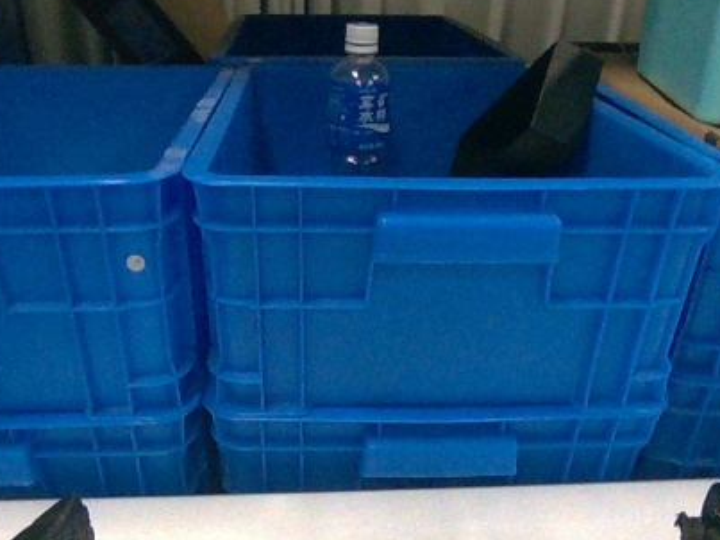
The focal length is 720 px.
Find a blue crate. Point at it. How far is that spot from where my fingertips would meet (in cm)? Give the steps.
Where the fingertips would meet: at (393, 523), depth ~ 10.0 cm
Blue crate: at (410, 288), depth ~ 42.9 cm
Ahead = object depth - fingertip depth = 42.9 - 10.0 = 32.9 cm
Right of the fingertips ~ 3.8 cm
Down from the fingertips ~ -6.5 cm
Straight-line distance = sqrt(ahead**2 + right**2 + down**2) = sqrt(32.9**2 + 3.8**2 + (-6.5)**2) = 33.8 cm
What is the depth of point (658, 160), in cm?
48.0
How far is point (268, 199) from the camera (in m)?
0.397
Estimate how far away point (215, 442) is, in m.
0.524
